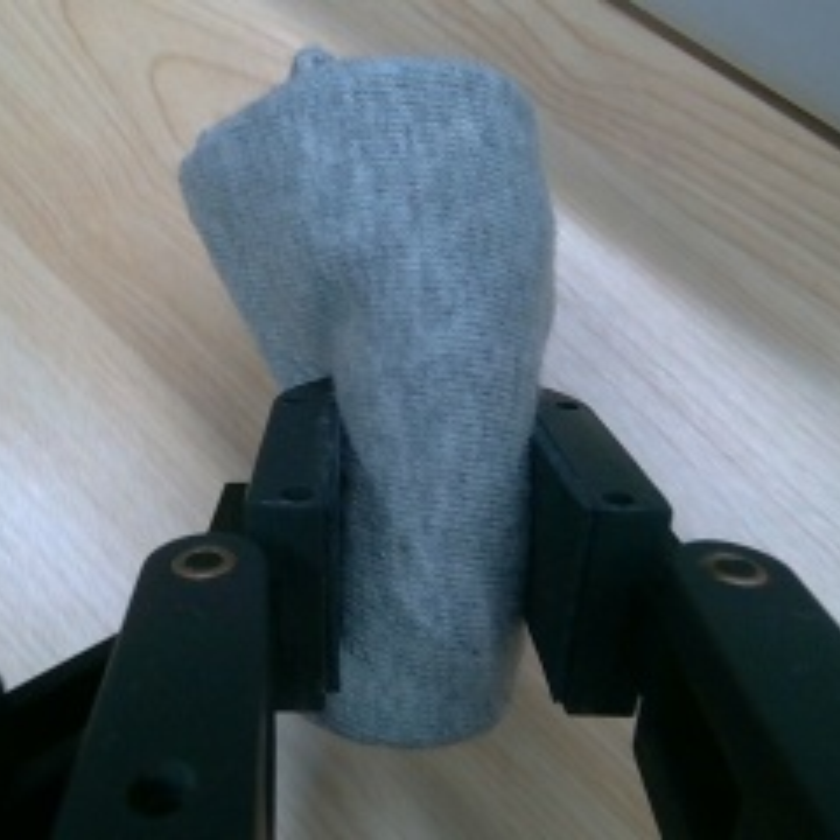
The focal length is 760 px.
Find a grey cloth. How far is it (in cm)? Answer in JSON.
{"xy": [365, 194], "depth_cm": 8.3}
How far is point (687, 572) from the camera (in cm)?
6.9
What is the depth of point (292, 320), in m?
0.095
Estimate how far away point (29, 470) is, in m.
0.137
